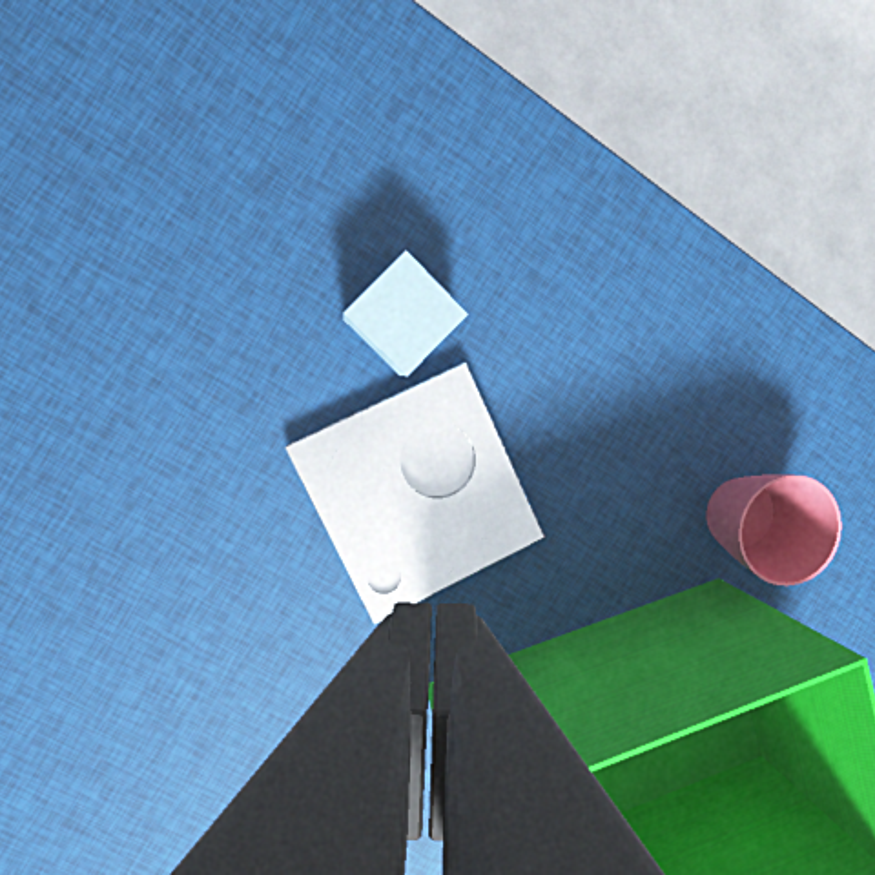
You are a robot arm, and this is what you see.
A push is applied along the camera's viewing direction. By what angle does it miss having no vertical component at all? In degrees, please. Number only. 81
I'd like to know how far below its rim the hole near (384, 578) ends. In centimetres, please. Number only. 0.3
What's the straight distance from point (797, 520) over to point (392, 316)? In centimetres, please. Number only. 21.6
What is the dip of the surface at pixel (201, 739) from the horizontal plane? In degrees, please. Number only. 0
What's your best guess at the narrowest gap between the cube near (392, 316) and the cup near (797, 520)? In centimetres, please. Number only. 14.7
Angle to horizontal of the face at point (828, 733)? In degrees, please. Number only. 90
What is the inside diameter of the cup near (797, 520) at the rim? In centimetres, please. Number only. 4.7
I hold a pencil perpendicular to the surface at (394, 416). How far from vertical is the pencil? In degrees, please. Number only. 0
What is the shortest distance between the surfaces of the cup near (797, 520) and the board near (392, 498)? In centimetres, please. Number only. 8.2
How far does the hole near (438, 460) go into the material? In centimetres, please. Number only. 0.6
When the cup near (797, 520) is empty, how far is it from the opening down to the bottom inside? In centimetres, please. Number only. 3.8
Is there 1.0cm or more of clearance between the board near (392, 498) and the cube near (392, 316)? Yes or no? no
